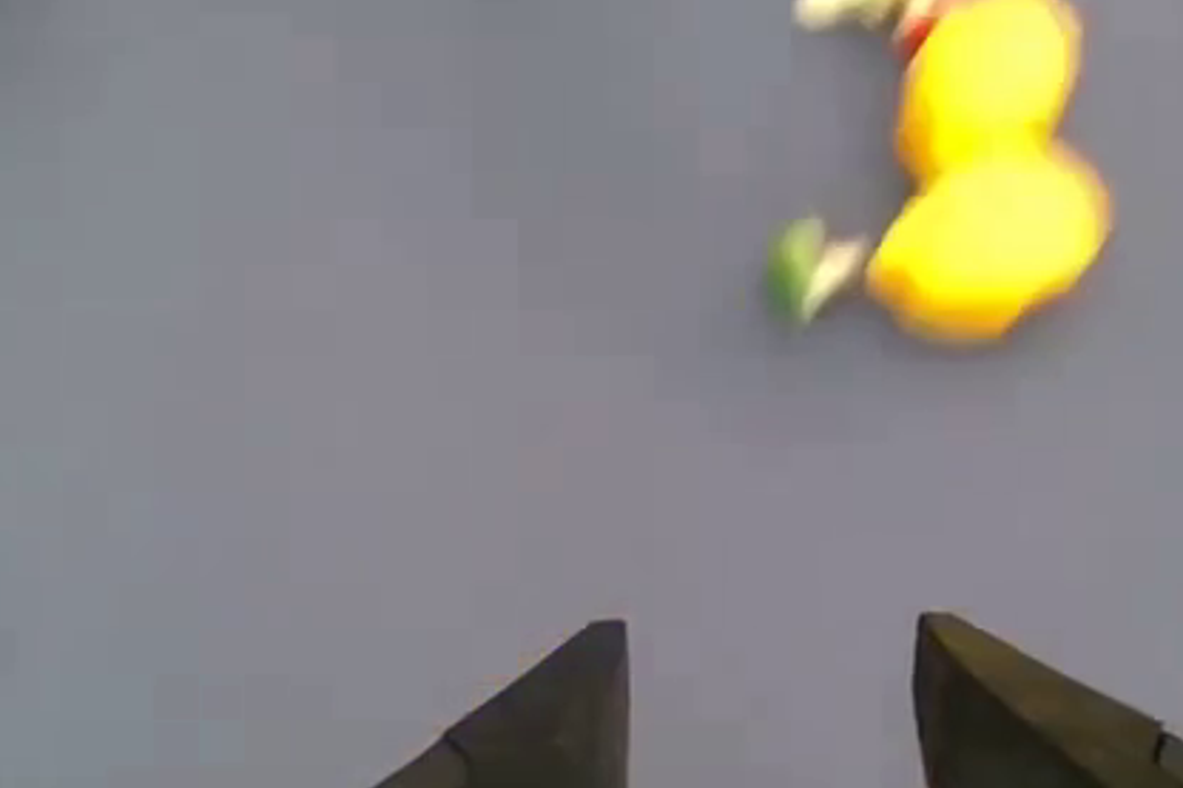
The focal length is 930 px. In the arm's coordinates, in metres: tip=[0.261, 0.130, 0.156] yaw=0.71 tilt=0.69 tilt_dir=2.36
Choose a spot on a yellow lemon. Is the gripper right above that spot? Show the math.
Yellow lemon: at (993, 243)
Going straight down, the gripper lands at: (772, 751)
Gap right in the image ≈ 0.067 m
Gap up in the image ≈ 0.140 m
Image right, in the arm's axes = (cos(yaw), sin(yaw)) = (cos(0.71), sin(0.71)) = (0.758, 0.652)
Image up, in the arm's axes = (-sin(yaw), cos(yaw)) = (-0.652, 0.758)
Move = gap right · image right + gap up · image up = 0.067 · (0.758, 0.652) + 0.140 · (-0.652, 0.758) = (-0.040, 0.150) m
New position = tip + move = (0.261, 0.130) + (-0.040, 0.150) = (0.221, 0.280) m
Length of the move = √((-0.040)² + 0.150²) = 0.155 m
Lined up (within 0.02 m)? 0.155 ≥ 0.02, so no
